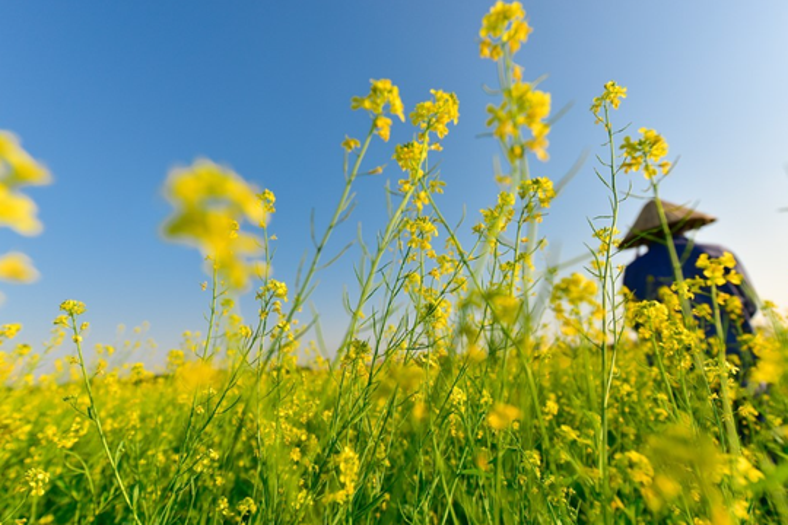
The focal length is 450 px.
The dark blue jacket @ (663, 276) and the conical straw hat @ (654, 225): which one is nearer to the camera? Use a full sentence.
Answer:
Comparing the dark blue jacket @ (663, 276) with the conical straw hat @ (654, 225), the nearer to the camera is the dark blue jacket.
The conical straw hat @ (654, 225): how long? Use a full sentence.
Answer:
Judging from the image, the conical straw hat @ (654, 225) is about 1.4 ft long.
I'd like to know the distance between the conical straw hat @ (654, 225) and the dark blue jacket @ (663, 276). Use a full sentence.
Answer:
The real-world distance between the conical straw hat @ (654, 225) and the dark blue jacket @ (663, 276) is approximately 1.3 ft.
